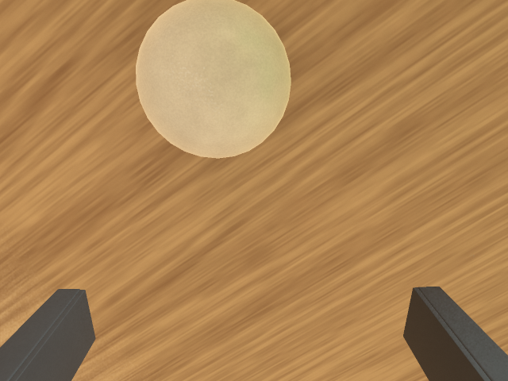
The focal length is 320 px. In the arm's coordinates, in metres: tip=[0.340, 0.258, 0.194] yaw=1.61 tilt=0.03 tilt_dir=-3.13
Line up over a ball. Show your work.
Ball: pixel (213, 77)
Where the gripper would land: (249, 203)
Error right in the picture ≈ -0.012 m
Error up in the picture ≈ 0.072 m
Picture right, in the arm's axes = (cos(yaw), sin(yaw)) = (cos(1.61), sin(1.61)) = (-0.039, 0.999)
Picture up, in the arm's axes = (-sin(yaw), cos(yaw)) = (-0.999, -0.039)
Move = error right · picture right + error up · picture up = -0.012 · (-0.039, 0.999) + 0.072 · (-0.999, -0.039) = (-0.071, -0.015) m
Target = tip + move = (0.340, 0.258) + (-0.071, -0.015) = (0.269, 0.243) m
Distance to move = √((-0.071)² + (-0.015)²) = 0.073 m
Lined up to begin with (within 0.02 m)? 0.073 ≥ 0.02, so no
